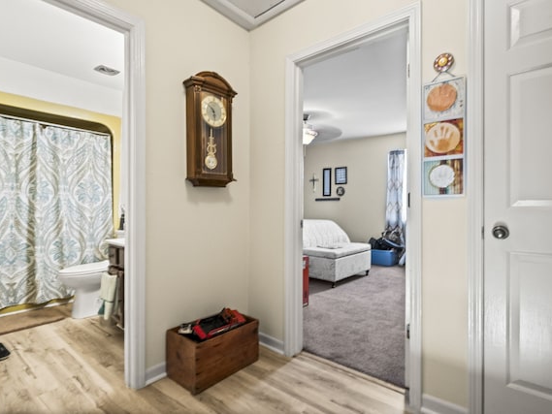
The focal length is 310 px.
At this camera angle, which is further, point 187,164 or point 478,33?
point 187,164

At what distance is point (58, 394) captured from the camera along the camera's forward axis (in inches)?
70.5

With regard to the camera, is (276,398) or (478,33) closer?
(478,33)

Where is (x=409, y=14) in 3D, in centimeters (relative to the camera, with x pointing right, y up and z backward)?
(73, 105, -165)

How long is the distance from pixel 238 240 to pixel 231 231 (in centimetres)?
11

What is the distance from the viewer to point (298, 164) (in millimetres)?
2271

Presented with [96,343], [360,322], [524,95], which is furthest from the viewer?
[360,322]

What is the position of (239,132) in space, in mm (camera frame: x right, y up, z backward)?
(-288, 588, -2434)

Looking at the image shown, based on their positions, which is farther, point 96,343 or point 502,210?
point 96,343

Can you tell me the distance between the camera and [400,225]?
596 centimetres

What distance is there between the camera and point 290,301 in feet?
7.33

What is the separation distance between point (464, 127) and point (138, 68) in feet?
5.98

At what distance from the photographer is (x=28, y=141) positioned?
3187 millimetres

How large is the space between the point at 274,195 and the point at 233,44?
48.0 inches

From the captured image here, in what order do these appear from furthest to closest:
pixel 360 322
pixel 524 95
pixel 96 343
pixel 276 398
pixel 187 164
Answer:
pixel 360 322, pixel 96 343, pixel 187 164, pixel 276 398, pixel 524 95

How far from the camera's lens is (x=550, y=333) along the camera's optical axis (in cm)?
130

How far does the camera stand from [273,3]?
2.26 meters

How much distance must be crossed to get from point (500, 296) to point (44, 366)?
2.76 m

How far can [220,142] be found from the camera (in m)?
2.19

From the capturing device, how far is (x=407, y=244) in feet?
5.54

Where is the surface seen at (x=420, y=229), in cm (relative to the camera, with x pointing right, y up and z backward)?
(78, -12, -163)

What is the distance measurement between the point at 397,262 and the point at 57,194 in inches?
212

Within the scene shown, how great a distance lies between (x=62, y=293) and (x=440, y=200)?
12.4ft
